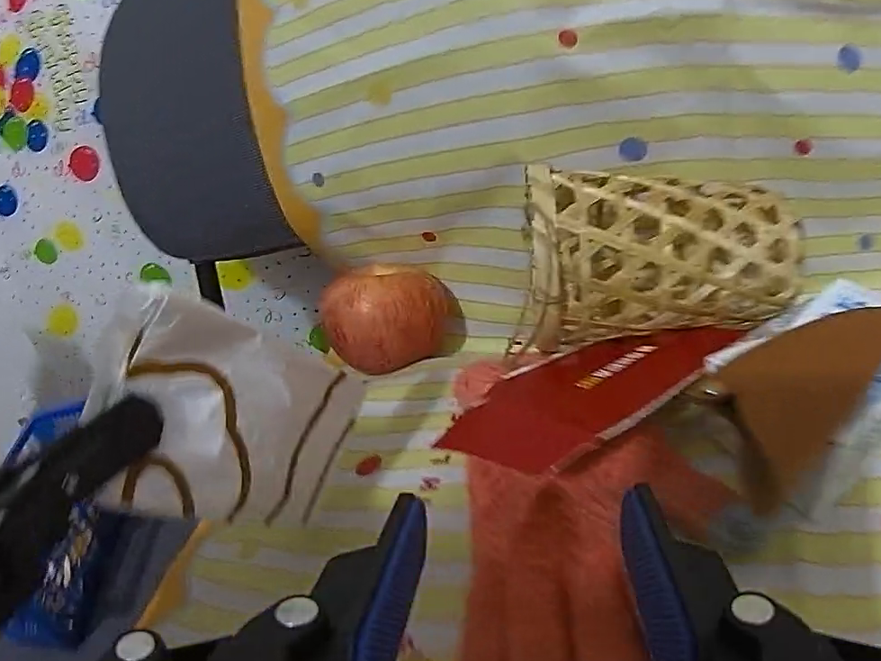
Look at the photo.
Does the woven basket measure wider than 4 cm across?
Yes

If I'm looking through this camera, how far away is the woven basket, in centimeters? A rough figure will do. Use a full sentence.
The distance from the camera to the woven basket comes out to 22 cm.

